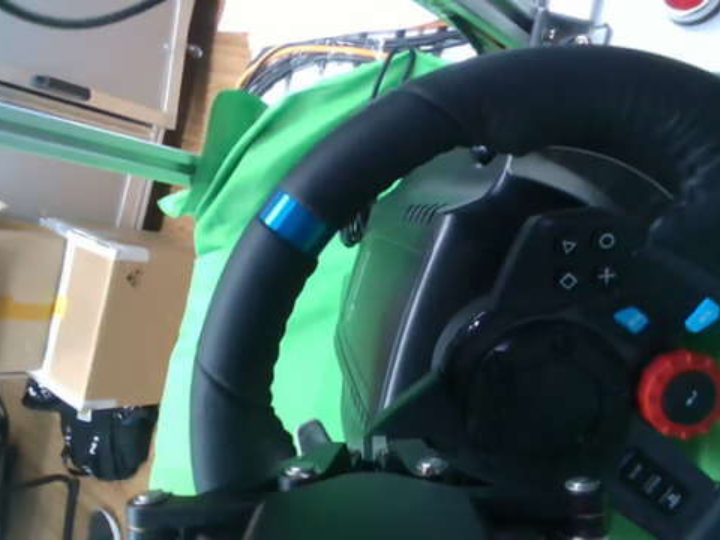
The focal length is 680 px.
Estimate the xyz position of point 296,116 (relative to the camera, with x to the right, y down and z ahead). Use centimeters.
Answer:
(-5.3, -12.9, 56.8)

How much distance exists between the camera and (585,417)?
0.893 feet

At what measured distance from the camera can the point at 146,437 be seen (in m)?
2.09

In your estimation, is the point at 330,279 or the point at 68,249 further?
the point at 68,249

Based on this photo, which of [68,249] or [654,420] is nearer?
[654,420]

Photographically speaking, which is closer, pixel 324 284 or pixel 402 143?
pixel 402 143

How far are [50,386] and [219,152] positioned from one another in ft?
4.65

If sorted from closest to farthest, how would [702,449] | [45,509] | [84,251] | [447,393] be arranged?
[447,393] → [702,449] → [84,251] → [45,509]

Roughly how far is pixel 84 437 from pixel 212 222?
1.78 metres

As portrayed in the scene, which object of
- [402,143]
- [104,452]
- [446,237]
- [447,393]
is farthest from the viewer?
[104,452]

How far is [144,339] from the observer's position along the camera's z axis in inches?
69.53

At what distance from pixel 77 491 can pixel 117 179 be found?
3.715 ft

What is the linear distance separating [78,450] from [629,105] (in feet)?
7.45

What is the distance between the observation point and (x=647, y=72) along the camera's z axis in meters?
0.23

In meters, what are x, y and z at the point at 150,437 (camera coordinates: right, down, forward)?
(-0.638, 0.510, 2.099)

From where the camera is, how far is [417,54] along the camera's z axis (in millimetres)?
506

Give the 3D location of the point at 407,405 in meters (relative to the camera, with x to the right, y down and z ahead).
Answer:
(0.019, 0.054, 0.271)

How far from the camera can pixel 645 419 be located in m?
0.27

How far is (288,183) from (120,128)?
6.084 feet

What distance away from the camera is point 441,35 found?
508 mm

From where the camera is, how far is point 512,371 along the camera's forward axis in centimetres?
26.6

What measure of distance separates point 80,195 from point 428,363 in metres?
1.84

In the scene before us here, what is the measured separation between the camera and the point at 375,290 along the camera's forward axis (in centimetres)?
39.3
